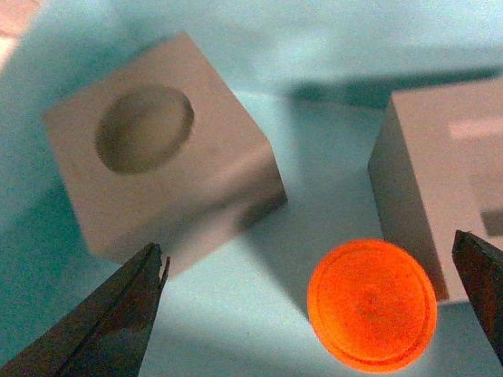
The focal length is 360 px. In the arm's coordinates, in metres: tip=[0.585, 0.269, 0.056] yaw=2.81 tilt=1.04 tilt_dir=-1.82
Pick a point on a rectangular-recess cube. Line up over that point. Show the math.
Rectangular-recess cube: at (460, 160)
Spot straight below the gripper: (305, 306)
Offset right in the picture ≈ 0.069 m
Offset up in the picture ≈ 0.044 m
Picture right, in the arm's axes = (cos(yaw), sin(yaw)) = (cos(2.81), sin(2.81)) = (-0.946, 0.326)
Picture up, in the arm's axes = (-sin(yaw), cos(yaw)) = (-0.326, -0.946)
Move = offset right · picture right + offset up · picture up = 0.069 · (-0.946, 0.326) + 0.044 · (-0.326, -0.946) = (-0.080, -0.019) m
Goal = tip + move = (0.585, 0.269) + (-0.080, -0.019) = (0.505, 0.250) m
Length of the move = √((-0.080)² + (-0.019)²) = 0.082 m
Lined up before moving (within 0.02 m)? 0.082 ≥ 0.02, so no
